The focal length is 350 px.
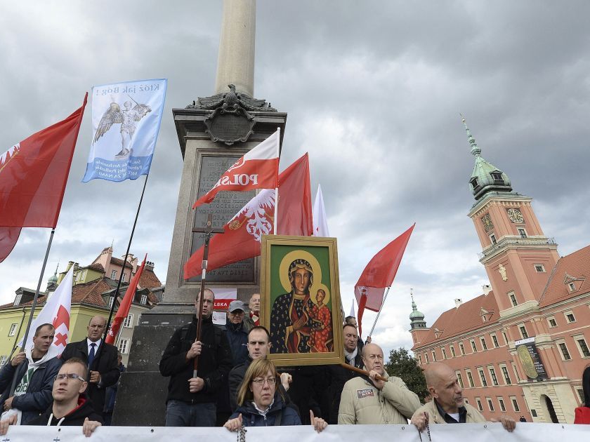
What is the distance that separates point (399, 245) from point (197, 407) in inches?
175

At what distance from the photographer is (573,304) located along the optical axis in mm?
43569

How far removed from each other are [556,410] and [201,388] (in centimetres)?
5438

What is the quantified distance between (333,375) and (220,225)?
3.44m

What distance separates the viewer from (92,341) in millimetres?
4311

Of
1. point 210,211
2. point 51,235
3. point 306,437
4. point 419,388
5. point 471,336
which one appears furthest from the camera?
point 471,336

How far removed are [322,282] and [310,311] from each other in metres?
0.42

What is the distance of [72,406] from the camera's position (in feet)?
8.76

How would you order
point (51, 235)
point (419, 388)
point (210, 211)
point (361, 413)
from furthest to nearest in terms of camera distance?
point (419, 388) → point (210, 211) → point (51, 235) → point (361, 413)

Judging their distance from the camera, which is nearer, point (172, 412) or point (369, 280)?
point (172, 412)

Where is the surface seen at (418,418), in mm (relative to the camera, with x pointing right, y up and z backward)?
(888, -1446, -2699)

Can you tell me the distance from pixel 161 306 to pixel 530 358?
54.5 metres

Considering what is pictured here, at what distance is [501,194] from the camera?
61.0m

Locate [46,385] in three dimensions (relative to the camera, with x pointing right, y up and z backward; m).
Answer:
(-2.64, -1.74, -3.48)

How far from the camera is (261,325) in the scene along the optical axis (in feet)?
13.0

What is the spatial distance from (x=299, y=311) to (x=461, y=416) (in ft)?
6.15

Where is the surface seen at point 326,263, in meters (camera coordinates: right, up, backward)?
(0.38, -0.56, -4.72)

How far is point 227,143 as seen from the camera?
24.1 feet

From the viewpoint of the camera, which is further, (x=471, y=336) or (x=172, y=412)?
(x=471, y=336)

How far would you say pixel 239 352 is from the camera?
14.2 feet

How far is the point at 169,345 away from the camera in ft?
12.5

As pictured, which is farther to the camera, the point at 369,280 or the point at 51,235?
the point at 369,280

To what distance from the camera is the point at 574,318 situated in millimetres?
43305
